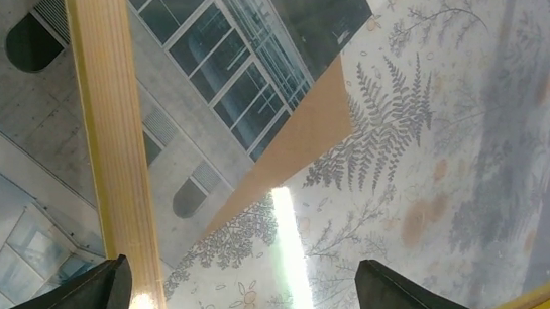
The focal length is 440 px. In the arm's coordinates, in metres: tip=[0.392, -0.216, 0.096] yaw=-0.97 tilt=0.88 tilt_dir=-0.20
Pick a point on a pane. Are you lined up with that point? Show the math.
Pane: at (189, 50)
Where the gripper would land if lowered straight down: (135, 211)
Error right in the image ≈ 0.030 m
Error up in the image ≈ 0.073 m
Image right, in the arm's axes = (cos(yaw), sin(yaw)) = (cos(-0.97), sin(-0.97)) = (0.565, -0.825)
Image up, in the arm's axes = (-sin(yaw), cos(yaw)) = (0.825, 0.565)
Move = error right · image right + error up · image up = 0.030 · (0.565, -0.825) + 0.073 · (0.825, 0.565) = (0.077, 0.016) m
Goal = tip + move = (0.392, -0.216) + (0.077, 0.016) = (0.469, -0.200) m
Distance to move = √(0.077² + 0.016²) = 0.079 m
Lined up (within 0.02 m)? 0.079 ≥ 0.02, so no
